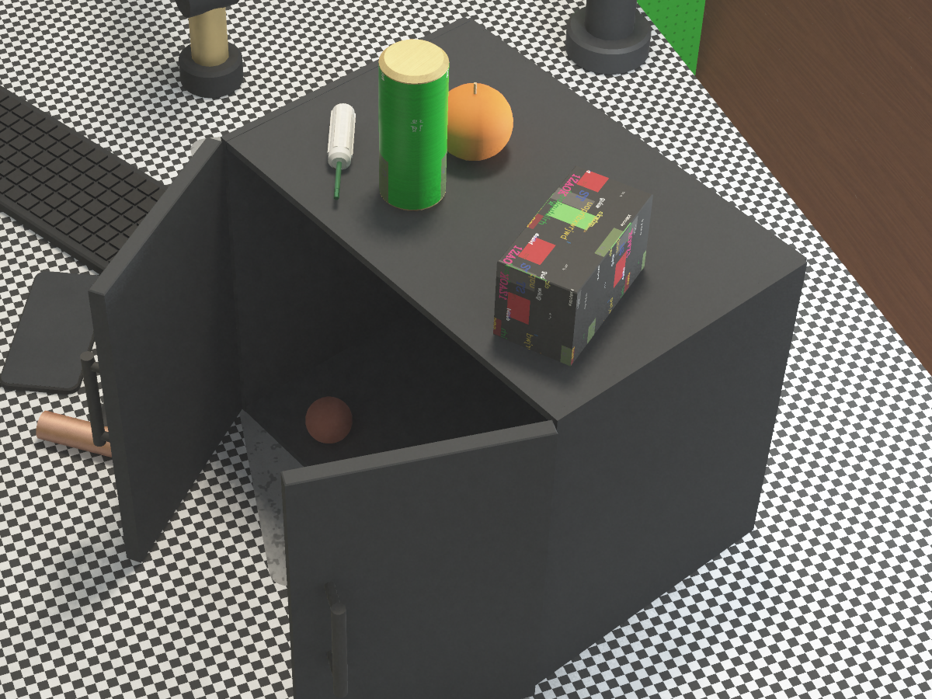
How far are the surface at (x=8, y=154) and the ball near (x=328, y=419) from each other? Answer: 0.53 m
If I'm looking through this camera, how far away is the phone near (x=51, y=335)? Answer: 1.94 m
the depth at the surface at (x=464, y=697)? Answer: 1.65 m
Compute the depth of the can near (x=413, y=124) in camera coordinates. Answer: 1.54 m
